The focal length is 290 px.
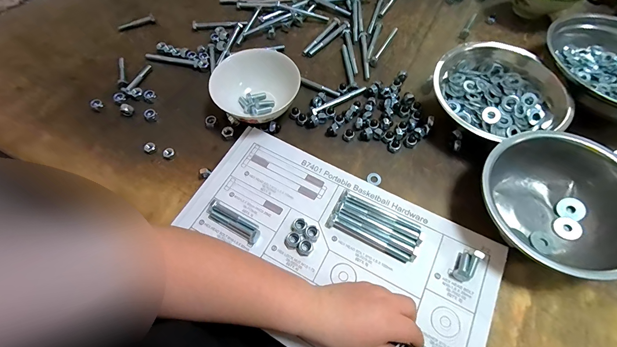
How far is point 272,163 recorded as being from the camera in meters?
0.42

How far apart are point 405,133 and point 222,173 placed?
10.93 inches

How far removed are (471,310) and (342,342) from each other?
0.17 m

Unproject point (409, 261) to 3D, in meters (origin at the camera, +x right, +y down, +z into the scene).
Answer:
(0.122, 0.107, 0.351)

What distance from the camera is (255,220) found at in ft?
1.25

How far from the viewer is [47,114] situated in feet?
1.56

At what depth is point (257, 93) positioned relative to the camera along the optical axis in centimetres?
47.0

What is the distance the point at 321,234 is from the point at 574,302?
30.2 cm

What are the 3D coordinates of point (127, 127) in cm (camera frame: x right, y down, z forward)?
(-29.8, -7.6, 47.3)

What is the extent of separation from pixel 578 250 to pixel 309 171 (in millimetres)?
344

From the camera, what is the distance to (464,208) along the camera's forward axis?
1.288ft

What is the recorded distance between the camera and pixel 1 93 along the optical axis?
1.653ft

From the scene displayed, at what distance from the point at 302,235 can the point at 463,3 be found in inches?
22.89

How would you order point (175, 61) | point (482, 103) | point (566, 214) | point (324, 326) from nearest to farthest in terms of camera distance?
1. point (324, 326)
2. point (566, 214)
3. point (482, 103)
4. point (175, 61)

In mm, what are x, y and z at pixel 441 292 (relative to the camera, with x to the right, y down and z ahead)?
(155, 138, 336)

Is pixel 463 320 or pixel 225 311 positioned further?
pixel 463 320

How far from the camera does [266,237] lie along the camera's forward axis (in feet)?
1.22

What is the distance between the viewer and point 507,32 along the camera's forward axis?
553 mm

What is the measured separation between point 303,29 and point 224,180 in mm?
359

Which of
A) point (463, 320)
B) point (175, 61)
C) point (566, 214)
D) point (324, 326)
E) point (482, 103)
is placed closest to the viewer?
point (324, 326)

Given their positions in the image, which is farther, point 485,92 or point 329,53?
point 329,53

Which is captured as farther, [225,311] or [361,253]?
[361,253]

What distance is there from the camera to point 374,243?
14.18 inches
